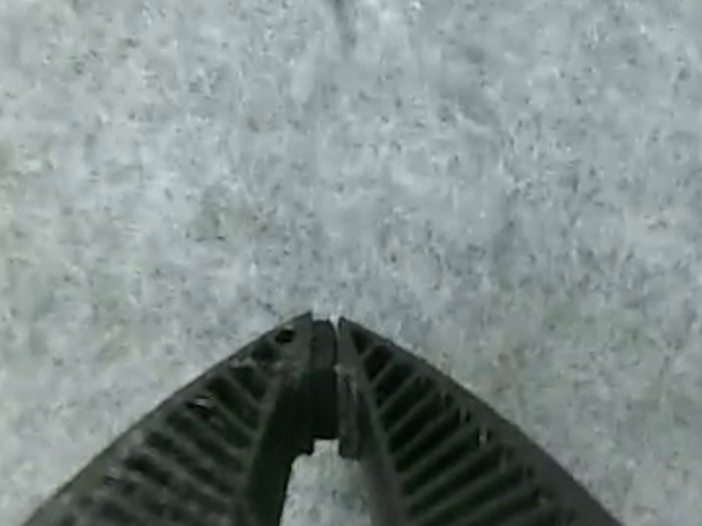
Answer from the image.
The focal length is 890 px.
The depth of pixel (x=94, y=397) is 0.139 m.
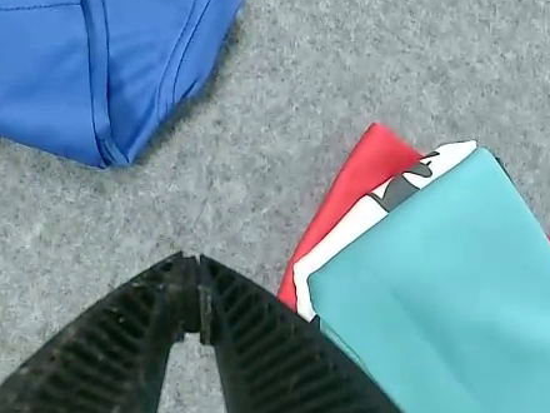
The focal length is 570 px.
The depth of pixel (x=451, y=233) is 0.278 m.
